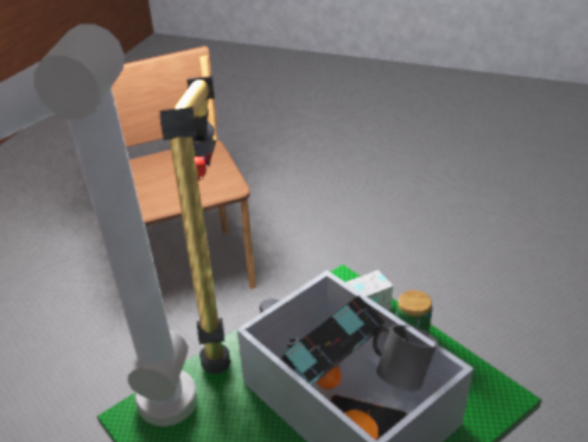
the box located at <332, 340> z distance from camera: 4.5 feet
larger camera distance the point at <117, 377> or the point at <219, 322>: the point at <117, 377>
dist the mug located at <403, 359> to the box located at <332, 340>: 0.5 feet
the mug located at <403, 359> z-depth: 4.4 feet
depth order the point at <190, 400> vs the point at <75, 101> - farther: the point at <190, 400>
closest between the point at <245, 364> and the point at <403, 441>: the point at <403, 441>
